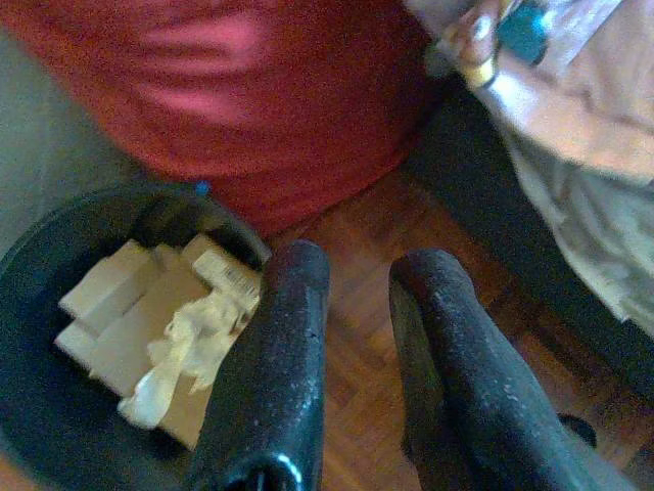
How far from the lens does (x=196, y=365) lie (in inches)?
19.19

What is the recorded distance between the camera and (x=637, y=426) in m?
0.63

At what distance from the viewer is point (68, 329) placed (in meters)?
0.45

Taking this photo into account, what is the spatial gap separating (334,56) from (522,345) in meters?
0.52

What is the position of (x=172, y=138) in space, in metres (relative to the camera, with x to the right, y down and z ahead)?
(-0.133, -0.092, 0.351)

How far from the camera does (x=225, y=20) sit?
0.26 metres

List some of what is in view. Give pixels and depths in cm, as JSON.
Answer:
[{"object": "wood floor", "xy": [357, 338], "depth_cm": 64.9}]

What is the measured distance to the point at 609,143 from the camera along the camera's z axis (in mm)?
289

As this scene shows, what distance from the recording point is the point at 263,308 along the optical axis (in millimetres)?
74

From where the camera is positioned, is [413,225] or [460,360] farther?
[413,225]

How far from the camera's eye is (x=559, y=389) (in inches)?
24.88

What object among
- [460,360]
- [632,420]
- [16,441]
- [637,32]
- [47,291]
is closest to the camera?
[460,360]

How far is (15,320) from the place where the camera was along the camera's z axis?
0.41 m

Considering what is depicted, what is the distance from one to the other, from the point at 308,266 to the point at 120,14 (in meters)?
0.23

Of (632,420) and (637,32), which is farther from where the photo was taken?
(632,420)

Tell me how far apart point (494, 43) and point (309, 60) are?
0.14 m

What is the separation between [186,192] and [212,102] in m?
0.10

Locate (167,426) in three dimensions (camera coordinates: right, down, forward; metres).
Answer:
(-0.185, 0.204, 0.473)
